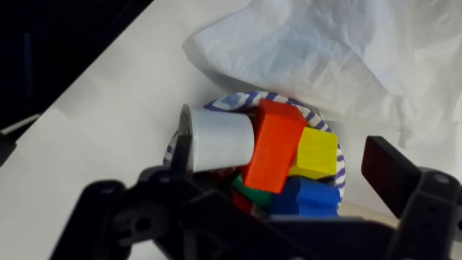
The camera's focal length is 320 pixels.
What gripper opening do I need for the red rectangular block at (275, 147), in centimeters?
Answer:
Just about 3.1 cm.
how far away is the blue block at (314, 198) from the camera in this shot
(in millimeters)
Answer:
Roughly 223 mm from the viewpoint.
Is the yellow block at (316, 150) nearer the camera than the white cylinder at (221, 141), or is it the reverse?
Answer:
The white cylinder is nearer the lens.
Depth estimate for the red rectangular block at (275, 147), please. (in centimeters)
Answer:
It's about 21.2 cm away.
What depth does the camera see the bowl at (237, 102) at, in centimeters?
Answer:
22.4 cm from the camera.
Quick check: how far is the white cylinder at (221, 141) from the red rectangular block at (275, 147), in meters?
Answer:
Around 0.040 m.
